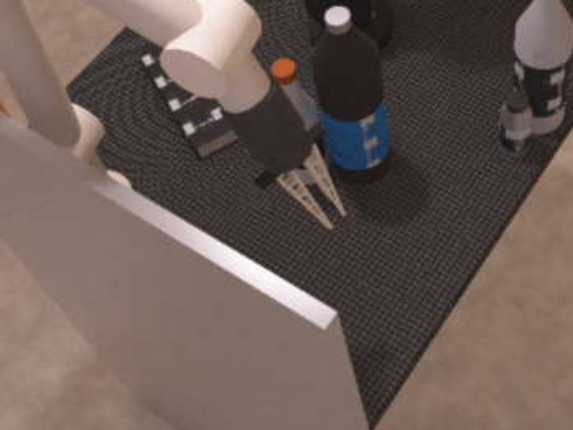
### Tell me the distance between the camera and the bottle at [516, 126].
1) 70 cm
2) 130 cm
2)

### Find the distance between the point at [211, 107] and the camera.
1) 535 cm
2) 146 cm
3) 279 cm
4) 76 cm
2)

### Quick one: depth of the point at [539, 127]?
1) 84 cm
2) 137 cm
2)

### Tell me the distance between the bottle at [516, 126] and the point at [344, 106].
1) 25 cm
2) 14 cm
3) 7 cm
1)

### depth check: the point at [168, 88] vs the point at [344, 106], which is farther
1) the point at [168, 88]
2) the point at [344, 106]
1)

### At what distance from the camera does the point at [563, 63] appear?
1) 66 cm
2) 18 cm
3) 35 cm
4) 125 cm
4)

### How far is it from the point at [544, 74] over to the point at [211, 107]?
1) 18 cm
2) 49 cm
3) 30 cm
2)

